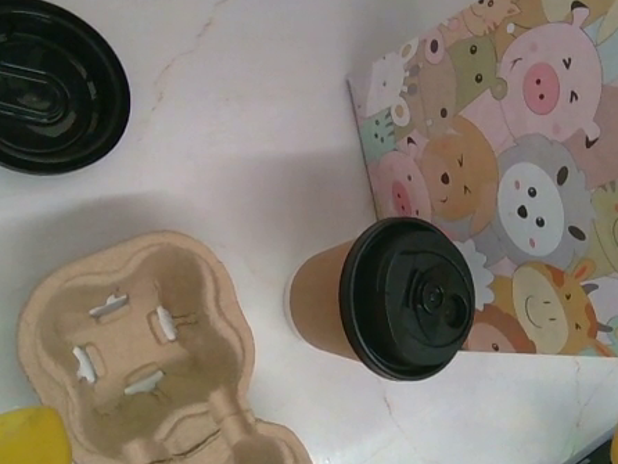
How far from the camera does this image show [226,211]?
34.5cm

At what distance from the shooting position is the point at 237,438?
289 mm

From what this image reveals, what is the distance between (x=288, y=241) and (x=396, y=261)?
106mm

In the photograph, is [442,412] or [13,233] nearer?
[13,233]

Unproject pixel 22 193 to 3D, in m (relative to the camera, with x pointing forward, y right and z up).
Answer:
(0.285, -0.147, 0.020)

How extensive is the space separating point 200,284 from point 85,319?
0.206 ft

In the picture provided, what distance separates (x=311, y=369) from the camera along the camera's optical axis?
0.361 metres

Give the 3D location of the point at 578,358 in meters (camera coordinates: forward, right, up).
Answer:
(0.518, 0.263, -0.123)

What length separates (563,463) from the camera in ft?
1.591

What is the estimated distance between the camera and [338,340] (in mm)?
293

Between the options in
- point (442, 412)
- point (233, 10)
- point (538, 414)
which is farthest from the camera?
point (538, 414)

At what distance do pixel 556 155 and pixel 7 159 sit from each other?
27.1 centimetres

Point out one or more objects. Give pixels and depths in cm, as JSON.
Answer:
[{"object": "loose round black plastic lid", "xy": [28, 83], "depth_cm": 28.5}]

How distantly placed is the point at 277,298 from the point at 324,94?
0.153 meters

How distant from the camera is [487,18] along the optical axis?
0.291 m

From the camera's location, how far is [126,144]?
317 mm

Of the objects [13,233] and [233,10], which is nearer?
[13,233]

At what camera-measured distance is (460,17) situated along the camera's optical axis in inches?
12.03
